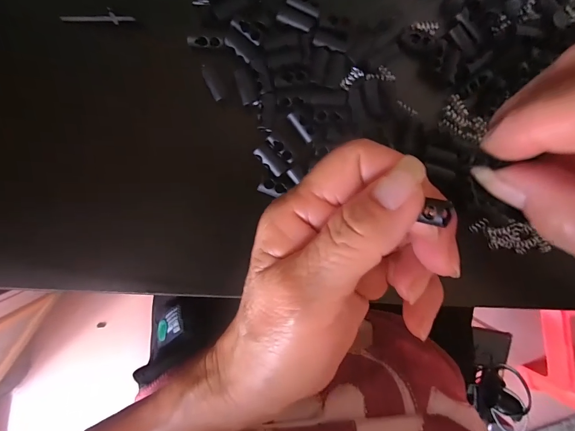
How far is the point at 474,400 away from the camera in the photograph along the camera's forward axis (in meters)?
0.61

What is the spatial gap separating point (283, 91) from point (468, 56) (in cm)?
10.4

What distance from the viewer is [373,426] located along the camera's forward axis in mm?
255

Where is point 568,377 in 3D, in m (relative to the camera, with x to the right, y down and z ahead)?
(0.727, 0.415, 0.895)

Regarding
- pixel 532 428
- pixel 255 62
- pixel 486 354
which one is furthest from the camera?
pixel 532 428

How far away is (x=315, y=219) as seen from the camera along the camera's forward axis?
0.13 m

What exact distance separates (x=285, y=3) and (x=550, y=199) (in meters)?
0.15

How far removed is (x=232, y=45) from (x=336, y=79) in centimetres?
5.6

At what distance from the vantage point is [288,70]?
16.7cm

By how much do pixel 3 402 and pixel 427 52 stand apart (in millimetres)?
1207

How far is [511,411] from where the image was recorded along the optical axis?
612 millimetres

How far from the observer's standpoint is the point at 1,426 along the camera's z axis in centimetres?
90.1

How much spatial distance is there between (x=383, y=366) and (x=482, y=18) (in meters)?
0.26

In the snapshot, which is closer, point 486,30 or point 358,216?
point 358,216

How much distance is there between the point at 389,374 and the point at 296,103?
0.23m

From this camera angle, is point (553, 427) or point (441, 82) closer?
point (441, 82)

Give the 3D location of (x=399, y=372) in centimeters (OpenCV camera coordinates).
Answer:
(9.4, 13.0, 28.9)

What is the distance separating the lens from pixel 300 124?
0.17 meters

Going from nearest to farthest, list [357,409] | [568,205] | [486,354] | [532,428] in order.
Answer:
[568,205] → [357,409] → [486,354] → [532,428]

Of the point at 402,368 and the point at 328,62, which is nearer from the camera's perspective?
the point at 328,62

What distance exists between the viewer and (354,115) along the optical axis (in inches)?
6.84

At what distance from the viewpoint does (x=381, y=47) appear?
0.17 metres

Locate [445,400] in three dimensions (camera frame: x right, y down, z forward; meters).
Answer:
(0.136, 0.158, 0.299)
